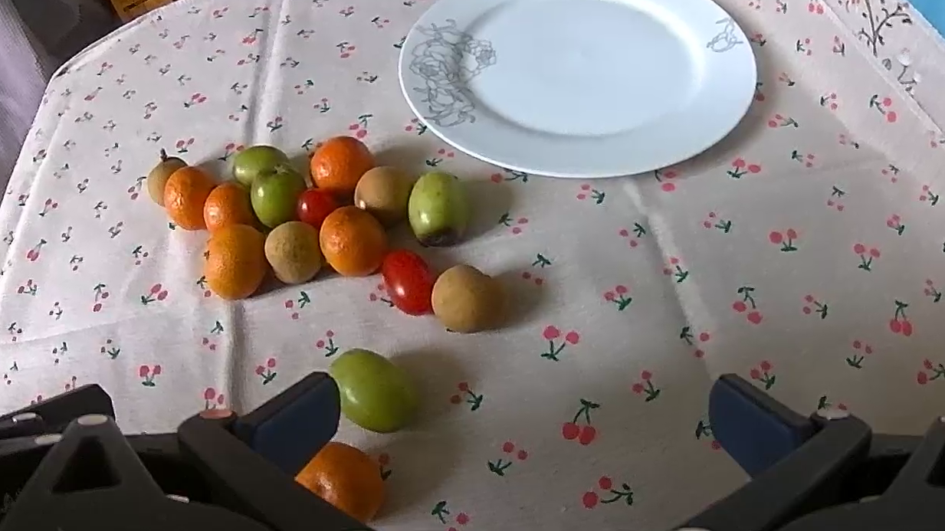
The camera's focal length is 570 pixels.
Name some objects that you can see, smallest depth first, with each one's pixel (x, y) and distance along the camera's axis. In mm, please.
1. orange tangerine: [343, 476], 176 mm
2. red cherry tomato: [408, 281], 231 mm
3. orange tangerine: [236, 264], 232 mm
4. orange tangerine: [353, 242], 235 mm
5. red cherry tomato: [314, 205], 249 mm
6. orange tangerine: [228, 203], 252 mm
7. orange tangerine: [186, 191], 255 mm
8. orange tangerine: [337, 165], 259 mm

